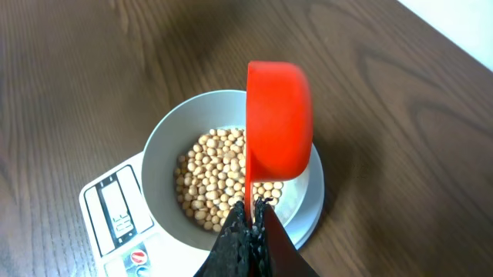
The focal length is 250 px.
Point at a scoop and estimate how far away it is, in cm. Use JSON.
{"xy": [280, 118], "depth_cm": 10.5}
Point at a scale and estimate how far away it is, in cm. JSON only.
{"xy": [135, 250], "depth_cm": 21.8}
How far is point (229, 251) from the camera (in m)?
0.066
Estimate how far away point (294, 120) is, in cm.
10.6
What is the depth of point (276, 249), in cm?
6.2
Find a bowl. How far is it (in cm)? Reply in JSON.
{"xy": [212, 111], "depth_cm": 21.3}
